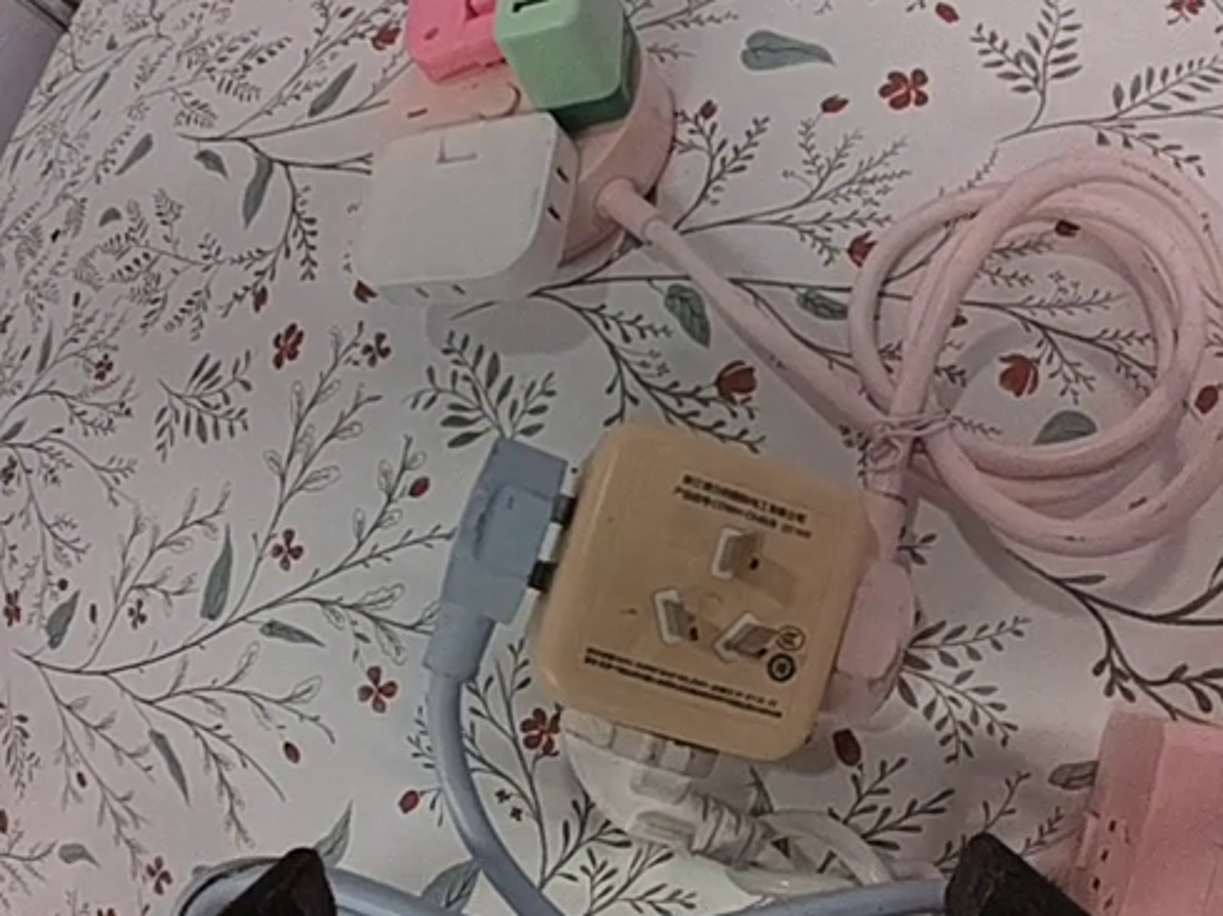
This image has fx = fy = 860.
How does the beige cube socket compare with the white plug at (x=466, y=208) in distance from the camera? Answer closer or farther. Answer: Closer
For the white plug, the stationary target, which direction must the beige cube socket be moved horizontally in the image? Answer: Left
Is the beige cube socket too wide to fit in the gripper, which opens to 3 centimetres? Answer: Yes
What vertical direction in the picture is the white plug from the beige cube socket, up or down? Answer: Up
